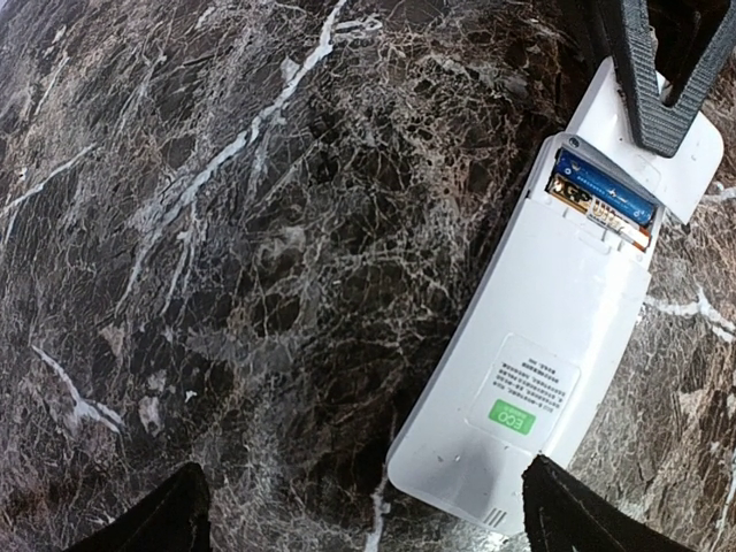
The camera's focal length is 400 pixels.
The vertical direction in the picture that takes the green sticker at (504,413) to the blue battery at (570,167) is up.
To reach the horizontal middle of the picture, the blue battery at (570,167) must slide left.
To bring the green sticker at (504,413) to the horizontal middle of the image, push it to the left.
